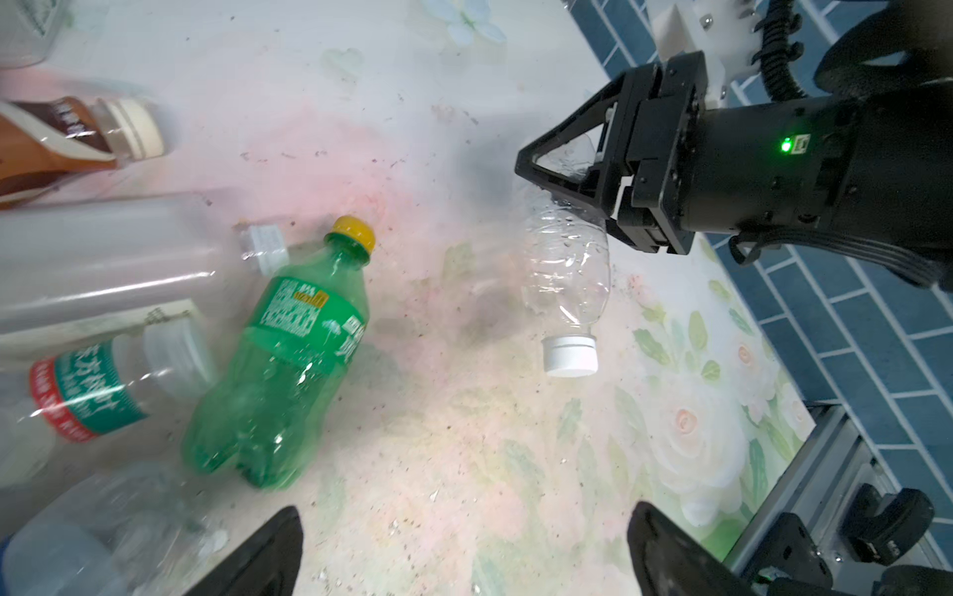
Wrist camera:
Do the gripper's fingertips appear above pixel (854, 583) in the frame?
Yes.
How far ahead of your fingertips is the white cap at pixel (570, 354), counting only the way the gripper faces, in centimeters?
I'd say 10.8 centimeters.
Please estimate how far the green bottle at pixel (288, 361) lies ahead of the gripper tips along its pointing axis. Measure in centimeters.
8.9 centimeters forward.
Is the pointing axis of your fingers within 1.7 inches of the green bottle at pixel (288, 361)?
no
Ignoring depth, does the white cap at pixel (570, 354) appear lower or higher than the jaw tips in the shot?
The white cap at pixel (570, 354) is higher in the shot.
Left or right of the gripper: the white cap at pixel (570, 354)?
Easy: right.
